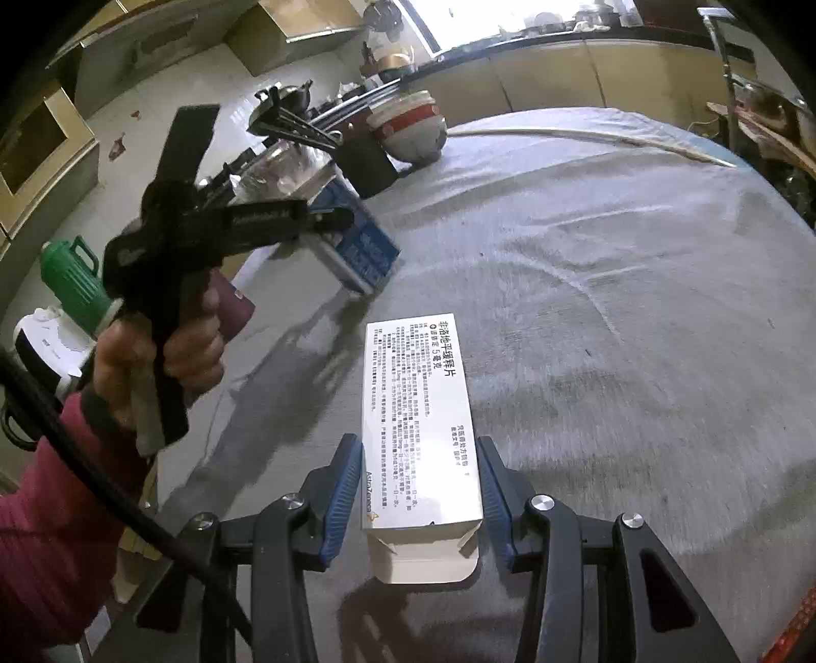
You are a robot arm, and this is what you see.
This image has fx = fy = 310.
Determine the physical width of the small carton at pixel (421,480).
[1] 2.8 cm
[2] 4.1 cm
2
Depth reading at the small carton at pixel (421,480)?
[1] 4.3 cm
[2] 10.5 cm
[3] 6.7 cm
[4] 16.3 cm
2
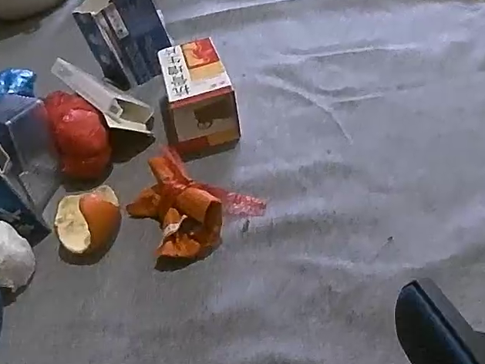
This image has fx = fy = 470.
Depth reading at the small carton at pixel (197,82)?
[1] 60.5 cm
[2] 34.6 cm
2
